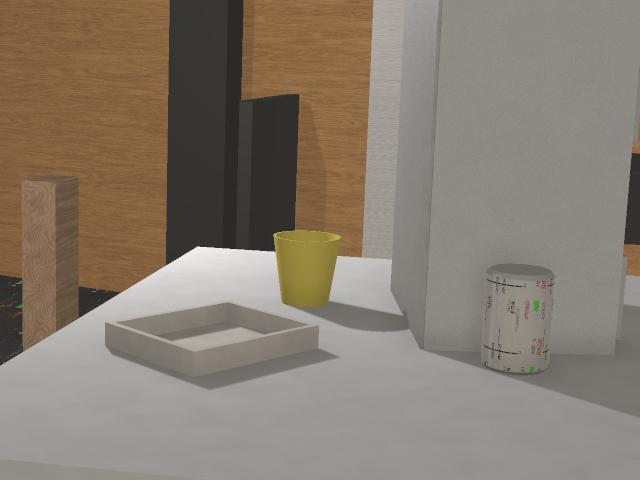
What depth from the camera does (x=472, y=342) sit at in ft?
4.111

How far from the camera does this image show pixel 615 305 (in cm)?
125.3

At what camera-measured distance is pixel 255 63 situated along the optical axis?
4491 mm

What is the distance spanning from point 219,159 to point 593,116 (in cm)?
295.1

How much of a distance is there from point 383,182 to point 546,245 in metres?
2.638

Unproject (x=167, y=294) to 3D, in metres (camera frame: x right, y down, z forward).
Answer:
(-0.210, 0.075, 1.490)

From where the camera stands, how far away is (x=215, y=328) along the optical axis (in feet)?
4.275

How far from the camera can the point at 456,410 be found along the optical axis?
1040mm

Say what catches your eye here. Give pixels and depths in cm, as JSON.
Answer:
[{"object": "can", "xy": [517, 319], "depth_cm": 115.2}, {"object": "cup", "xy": [306, 266], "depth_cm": 142.6}]

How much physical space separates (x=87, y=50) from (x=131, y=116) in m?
0.366

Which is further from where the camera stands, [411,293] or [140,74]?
[140,74]

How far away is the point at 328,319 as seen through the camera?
4.537ft

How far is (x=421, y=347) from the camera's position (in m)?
1.258

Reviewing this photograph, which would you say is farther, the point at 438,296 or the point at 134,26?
the point at 134,26

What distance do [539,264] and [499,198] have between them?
9.1 cm

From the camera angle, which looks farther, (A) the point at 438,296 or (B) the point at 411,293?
(B) the point at 411,293

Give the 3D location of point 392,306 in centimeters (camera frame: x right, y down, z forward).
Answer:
(9.9, 9.0, 147.0)

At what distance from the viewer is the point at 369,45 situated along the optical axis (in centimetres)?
427.7
